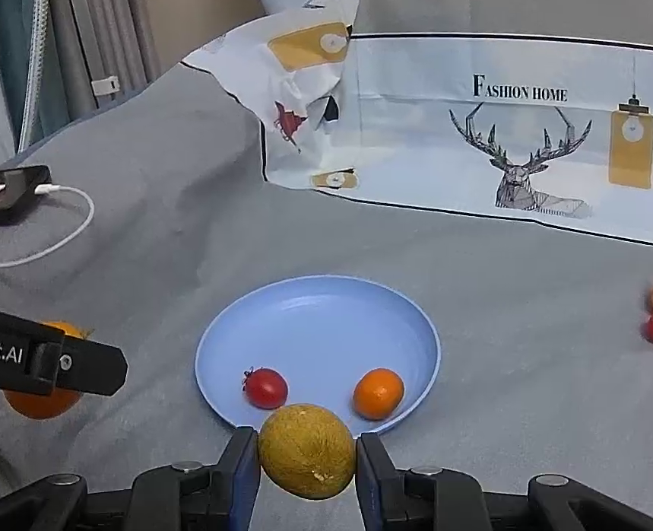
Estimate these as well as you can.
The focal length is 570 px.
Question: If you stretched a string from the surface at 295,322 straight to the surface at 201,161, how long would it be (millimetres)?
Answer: approx. 206 millimetres

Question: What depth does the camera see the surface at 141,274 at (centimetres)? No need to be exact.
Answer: approx. 51 centimetres

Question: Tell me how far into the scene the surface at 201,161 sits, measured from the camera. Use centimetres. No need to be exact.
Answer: approx. 58 centimetres

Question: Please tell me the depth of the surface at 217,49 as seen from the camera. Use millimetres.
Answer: approx. 694 millimetres

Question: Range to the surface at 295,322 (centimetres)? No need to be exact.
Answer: approx. 51 centimetres

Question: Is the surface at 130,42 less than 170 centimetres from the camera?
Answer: yes

